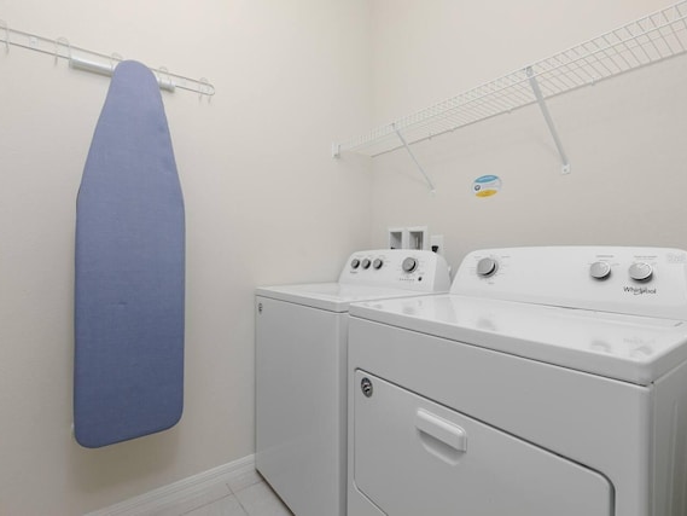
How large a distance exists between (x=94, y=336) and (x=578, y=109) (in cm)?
184

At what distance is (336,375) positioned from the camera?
105cm

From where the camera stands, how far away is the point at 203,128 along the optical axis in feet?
4.73

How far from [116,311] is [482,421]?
44.9 inches

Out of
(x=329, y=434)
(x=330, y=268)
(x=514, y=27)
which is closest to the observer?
(x=329, y=434)

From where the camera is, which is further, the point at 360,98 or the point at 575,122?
the point at 360,98

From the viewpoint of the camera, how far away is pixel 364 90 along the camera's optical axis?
6.70ft

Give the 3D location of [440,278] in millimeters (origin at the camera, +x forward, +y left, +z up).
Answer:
(1385, -392, -84)

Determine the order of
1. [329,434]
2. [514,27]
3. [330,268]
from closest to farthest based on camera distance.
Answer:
[329,434] < [514,27] < [330,268]

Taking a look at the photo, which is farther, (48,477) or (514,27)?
(514,27)

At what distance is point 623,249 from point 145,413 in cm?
159

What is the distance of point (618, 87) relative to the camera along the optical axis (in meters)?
1.15

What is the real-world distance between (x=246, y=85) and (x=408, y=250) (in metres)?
1.09

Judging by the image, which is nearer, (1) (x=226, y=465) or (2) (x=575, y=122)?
(2) (x=575, y=122)

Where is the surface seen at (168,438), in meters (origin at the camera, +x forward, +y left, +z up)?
(1.36, 0.73, -0.75)

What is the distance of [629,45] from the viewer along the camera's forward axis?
1087 millimetres

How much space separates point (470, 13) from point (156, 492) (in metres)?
2.46

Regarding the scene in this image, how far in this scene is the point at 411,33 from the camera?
181 centimetres

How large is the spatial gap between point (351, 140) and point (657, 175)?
1.31m

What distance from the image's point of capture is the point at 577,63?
3.87 feet

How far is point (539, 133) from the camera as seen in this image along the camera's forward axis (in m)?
1.33

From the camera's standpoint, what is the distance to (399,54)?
189 centimetres

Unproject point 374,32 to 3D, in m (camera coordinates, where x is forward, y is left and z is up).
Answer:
(2.06, -0.19, 1.39)
